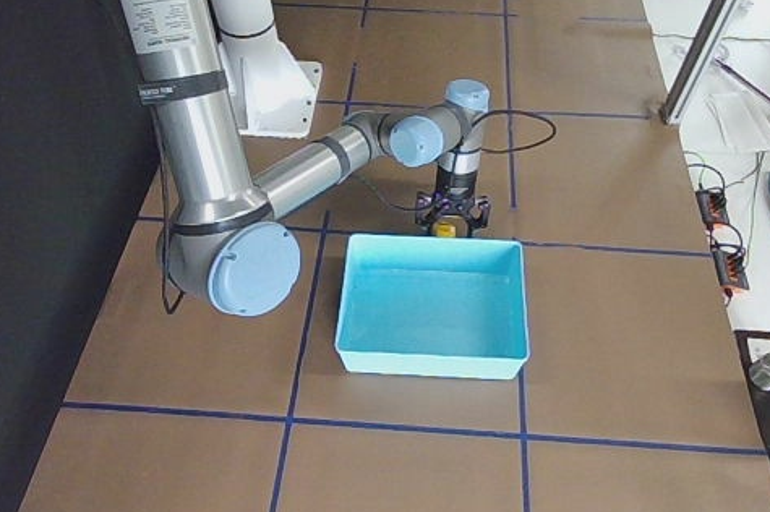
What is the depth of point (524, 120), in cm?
145.1
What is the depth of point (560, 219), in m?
1.276
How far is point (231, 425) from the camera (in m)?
1.019
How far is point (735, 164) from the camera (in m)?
1.505
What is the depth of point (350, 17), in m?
1.692
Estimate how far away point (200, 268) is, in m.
0.699
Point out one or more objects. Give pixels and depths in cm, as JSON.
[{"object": "black power strip", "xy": [731, 276], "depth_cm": 127.7}, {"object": "white folded cloth", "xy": [735, 120], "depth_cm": 158.9}, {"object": "small metal cup", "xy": [769, 371], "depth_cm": 108.2}]
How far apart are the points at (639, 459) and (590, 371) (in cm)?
16.3
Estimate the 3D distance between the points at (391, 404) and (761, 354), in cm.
69.2
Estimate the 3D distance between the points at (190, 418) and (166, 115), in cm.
58.7
